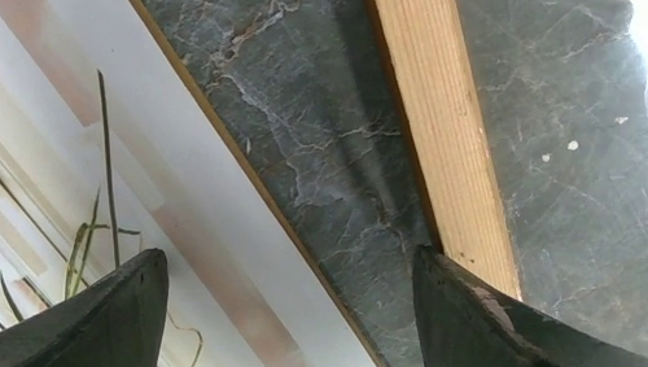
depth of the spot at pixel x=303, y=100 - 5.6 inches.
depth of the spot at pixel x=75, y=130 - 5.3 inches.
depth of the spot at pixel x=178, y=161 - 5.5 inches.
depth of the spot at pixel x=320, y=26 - 5.3 inches.
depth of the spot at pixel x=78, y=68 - 5.1 inches.
